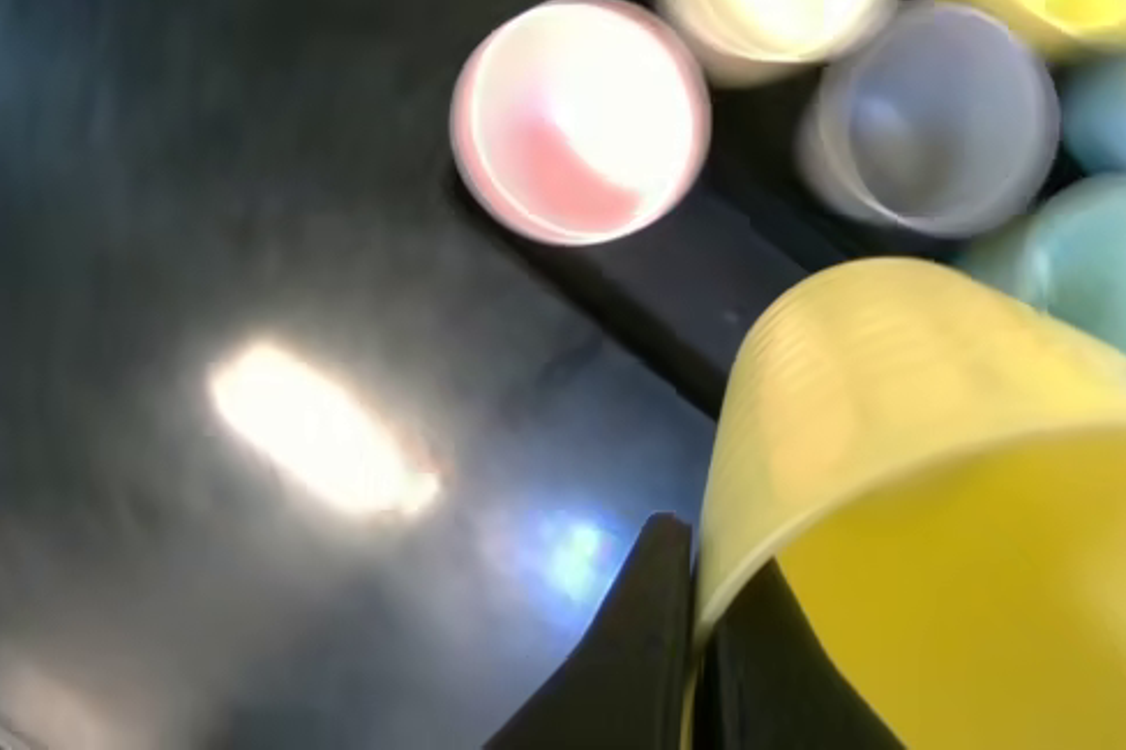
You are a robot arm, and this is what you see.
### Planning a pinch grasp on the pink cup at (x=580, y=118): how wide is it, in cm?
8.6 cm

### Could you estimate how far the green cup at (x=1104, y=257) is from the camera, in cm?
26.5 cm

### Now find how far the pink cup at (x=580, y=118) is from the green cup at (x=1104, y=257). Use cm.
19.2 cm

